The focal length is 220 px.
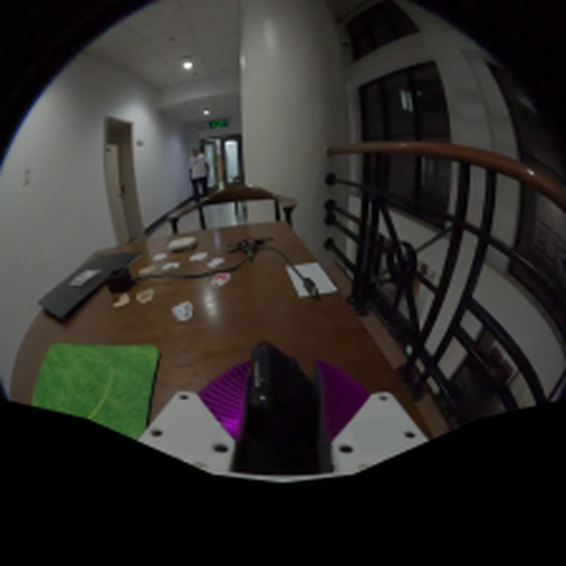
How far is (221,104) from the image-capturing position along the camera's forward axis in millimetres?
3670

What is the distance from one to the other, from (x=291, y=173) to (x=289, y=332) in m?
1.332

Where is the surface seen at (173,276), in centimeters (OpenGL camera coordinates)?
(-21.0, 1.1, -38.4)

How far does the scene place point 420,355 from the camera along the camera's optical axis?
0.684 meters

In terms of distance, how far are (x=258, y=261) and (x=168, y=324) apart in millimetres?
218

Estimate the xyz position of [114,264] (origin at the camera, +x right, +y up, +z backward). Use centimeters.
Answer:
(-43.1, 4.7, -44.1)

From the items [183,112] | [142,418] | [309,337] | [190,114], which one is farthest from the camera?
[190,114]

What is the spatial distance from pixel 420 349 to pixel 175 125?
20.300 ft

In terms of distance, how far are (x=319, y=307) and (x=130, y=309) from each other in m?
0.297

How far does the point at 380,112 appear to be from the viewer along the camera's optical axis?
3476 mm

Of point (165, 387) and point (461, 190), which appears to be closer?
point (165, 387)

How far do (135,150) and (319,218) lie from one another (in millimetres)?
3285

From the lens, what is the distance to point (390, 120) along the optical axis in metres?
3.332

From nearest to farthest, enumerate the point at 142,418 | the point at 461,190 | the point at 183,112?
the point at 142,418 < the point at 461,190 < the point at 183,112

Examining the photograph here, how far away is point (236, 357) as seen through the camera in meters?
0.222

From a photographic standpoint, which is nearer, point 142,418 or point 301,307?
point 142,418

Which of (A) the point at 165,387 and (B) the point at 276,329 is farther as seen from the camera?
(B) the point at 276,329

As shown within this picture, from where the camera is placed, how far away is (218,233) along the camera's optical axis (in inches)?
23.50

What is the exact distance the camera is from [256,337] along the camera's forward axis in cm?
25.0

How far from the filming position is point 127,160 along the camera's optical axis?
2.360m

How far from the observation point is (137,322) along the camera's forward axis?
0.267 meters

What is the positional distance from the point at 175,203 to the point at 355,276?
4968 mm

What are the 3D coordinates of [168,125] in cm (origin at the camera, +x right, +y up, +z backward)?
(-259.8, 354.0, -346.4)
